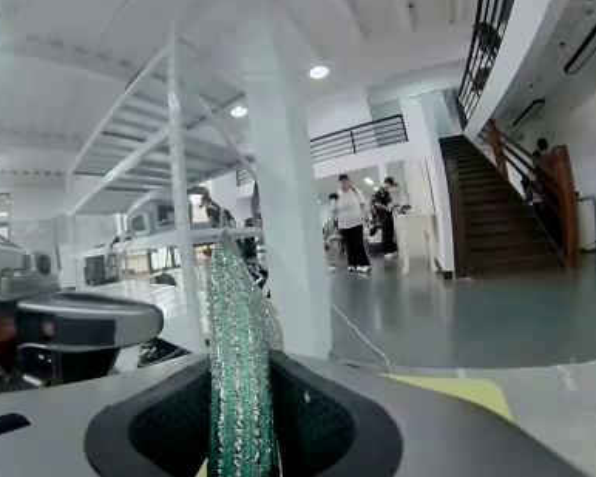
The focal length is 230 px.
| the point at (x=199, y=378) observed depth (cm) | 7 |
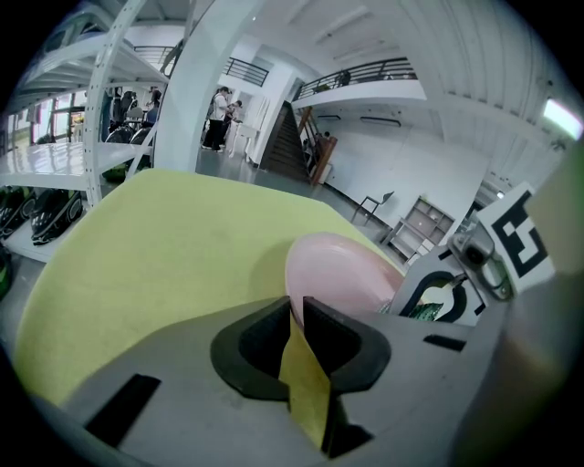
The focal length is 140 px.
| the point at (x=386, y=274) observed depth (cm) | 21 |
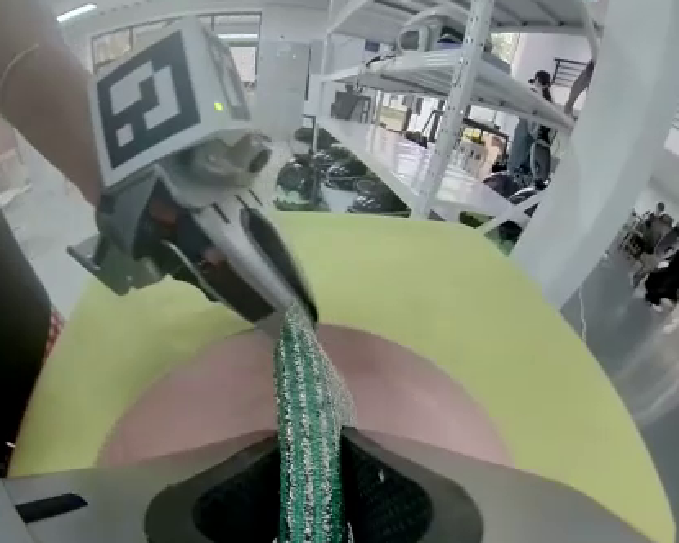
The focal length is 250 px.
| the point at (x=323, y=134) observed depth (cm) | 238 |
